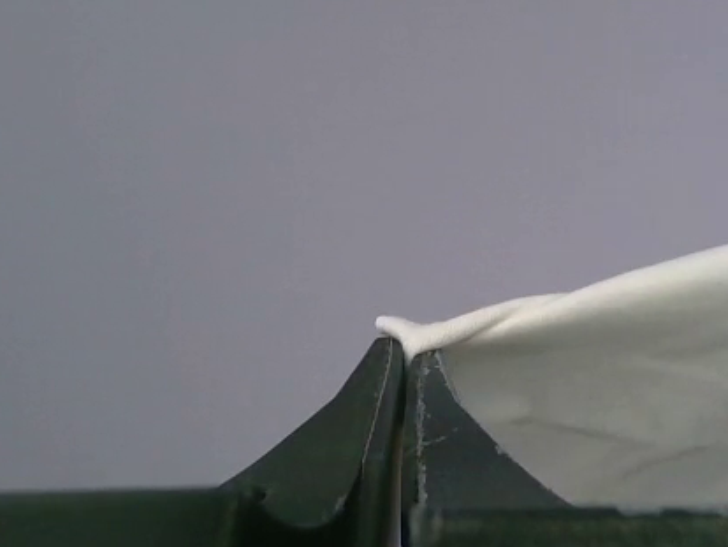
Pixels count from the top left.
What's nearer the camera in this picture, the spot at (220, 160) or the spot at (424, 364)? The spot at (424, 364).
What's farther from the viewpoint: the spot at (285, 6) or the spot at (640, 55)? The spot at (640, 55).
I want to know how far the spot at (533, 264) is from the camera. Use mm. Roughly 468 mm.
